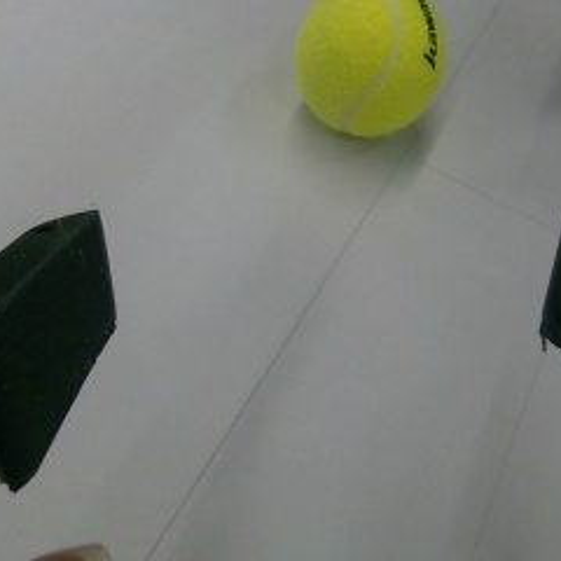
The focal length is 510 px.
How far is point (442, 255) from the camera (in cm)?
22.2
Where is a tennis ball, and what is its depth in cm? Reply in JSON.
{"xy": [370, 40], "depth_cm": 19.8}
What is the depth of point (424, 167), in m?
0.25
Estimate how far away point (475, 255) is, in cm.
22.4
